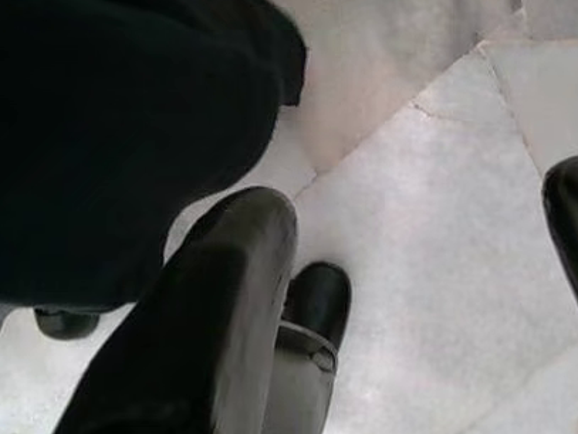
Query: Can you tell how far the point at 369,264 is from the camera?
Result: 0.638 metres
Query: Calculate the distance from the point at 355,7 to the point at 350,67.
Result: 0.065 metres
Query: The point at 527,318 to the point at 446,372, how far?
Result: 0.108 metres
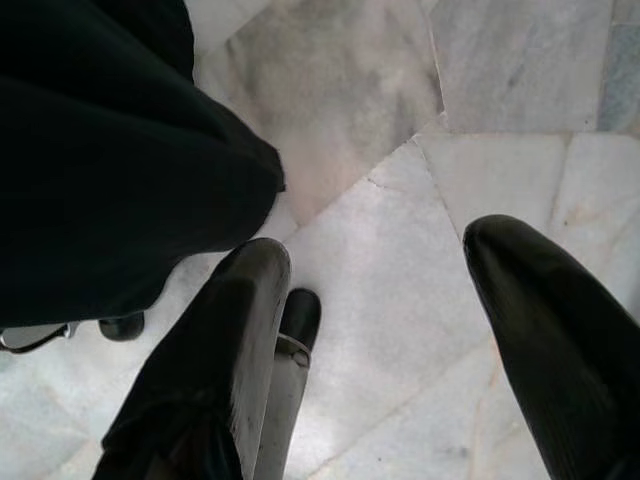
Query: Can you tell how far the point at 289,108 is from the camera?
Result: 0.628 metres
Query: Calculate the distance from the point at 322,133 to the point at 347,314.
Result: 0.287 metres
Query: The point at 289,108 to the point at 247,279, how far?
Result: 0.590 metres
